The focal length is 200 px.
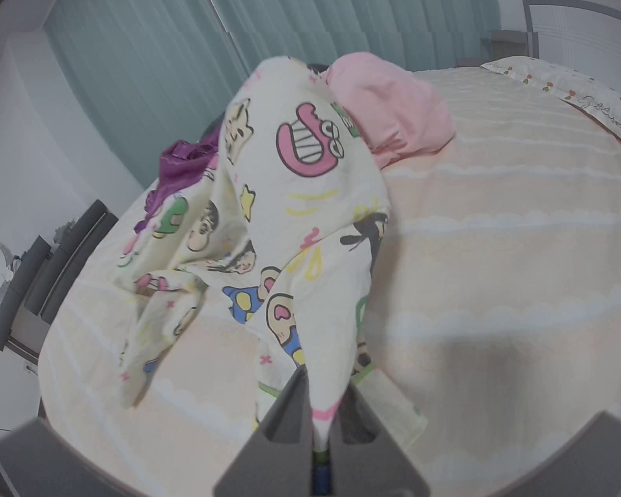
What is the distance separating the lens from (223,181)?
16.7cm

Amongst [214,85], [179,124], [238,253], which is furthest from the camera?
[179,124]

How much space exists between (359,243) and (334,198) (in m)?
0.026

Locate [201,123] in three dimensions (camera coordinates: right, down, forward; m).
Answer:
(-0.826, -0.954, 1.301)

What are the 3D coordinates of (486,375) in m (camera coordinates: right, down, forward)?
(0.083, 0.059, 0.066)

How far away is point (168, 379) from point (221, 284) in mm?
95

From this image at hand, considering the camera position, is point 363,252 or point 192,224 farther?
point 192,224

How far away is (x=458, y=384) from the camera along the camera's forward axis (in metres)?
0.070

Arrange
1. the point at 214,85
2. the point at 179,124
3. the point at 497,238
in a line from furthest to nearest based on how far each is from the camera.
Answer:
the point at 179,124, the point at 214,85, the point at 497,238

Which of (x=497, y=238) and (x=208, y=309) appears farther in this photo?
(x=208, y=309)

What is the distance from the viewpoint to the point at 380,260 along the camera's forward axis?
0.431ft

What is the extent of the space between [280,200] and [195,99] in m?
1.694

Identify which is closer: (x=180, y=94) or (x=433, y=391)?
(x=433, y=391)

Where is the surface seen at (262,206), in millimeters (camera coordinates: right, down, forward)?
(-25, -21, 102)

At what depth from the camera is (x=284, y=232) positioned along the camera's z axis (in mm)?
96

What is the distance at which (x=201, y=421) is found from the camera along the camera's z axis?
9.6cm

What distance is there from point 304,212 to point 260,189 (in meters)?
0.029

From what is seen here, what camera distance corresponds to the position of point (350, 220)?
90 mm

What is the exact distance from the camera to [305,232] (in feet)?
0.301

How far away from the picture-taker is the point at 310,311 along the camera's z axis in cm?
7.5

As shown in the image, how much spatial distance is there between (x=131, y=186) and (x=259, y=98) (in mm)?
2543

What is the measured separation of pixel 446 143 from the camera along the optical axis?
7.81 inches

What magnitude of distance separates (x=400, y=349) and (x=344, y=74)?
0.245 metres
